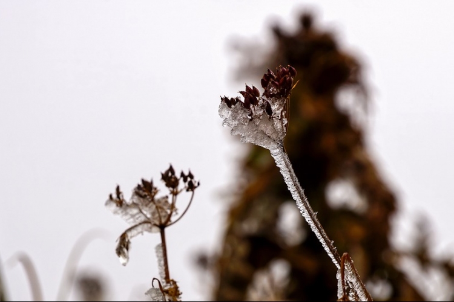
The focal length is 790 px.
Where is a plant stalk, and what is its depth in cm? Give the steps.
Location: (315, 221)
Opposite edges: (272, 149), (364, 300)
Apparent size = √((364 - 272)² + (300 - 149)²) = 177 px
Actual size ≈ 6.2 cm
Distance = focal length × actual size / apparent size = 790 × 6.2 / 177 = 27.7 cm
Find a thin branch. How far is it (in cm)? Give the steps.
Location: (164, 255)
Opposite edges: (162, 226), (167, 283)
Apparent size = √((167 - 162)² + (283 - 226)²) = 57 px
Actual size ≈ 2.3 cm
Distance = focal length × actual size / apparent size = 790 × 2.3 / 57 = 31.9 cm
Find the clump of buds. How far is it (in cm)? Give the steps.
Location: (149, 207)
Opposite edges: (116, 247), (190, 172)
Apparent size = √((190 - 116)² + (247 - 172)²) = 105 px
Actual size ≈ 4.4 cm
Distance = focal length × actual size / apparent size = 790 × 4.4 / 105 = 33.1 cm
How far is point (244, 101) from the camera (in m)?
0.280
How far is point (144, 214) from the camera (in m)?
0.330
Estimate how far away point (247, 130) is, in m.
0.280
